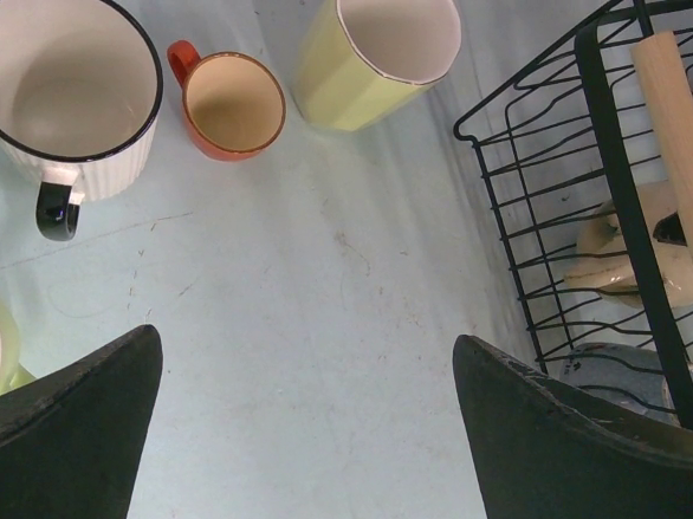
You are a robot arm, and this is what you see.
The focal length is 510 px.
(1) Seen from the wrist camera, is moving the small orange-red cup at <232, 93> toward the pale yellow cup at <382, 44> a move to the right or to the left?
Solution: right
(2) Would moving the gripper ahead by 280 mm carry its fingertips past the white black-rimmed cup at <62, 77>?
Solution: yep
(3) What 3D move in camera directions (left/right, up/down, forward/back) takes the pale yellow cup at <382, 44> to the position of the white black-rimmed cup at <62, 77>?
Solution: left 202 mm / down 34 mm / back 29 mm
